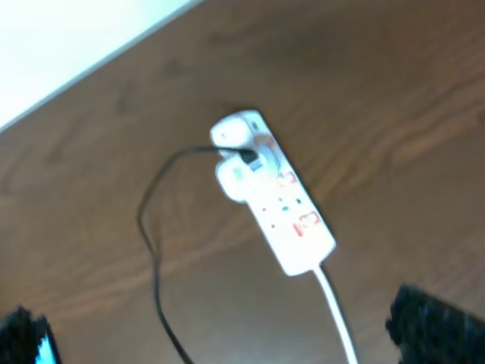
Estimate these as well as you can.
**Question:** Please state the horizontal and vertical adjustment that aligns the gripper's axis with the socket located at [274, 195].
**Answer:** Right 8.6 cm, down 10.3 cm.

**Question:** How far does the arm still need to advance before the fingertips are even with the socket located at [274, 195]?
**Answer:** 30.9 cm.

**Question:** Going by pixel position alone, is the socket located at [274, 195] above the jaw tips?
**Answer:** Yes.

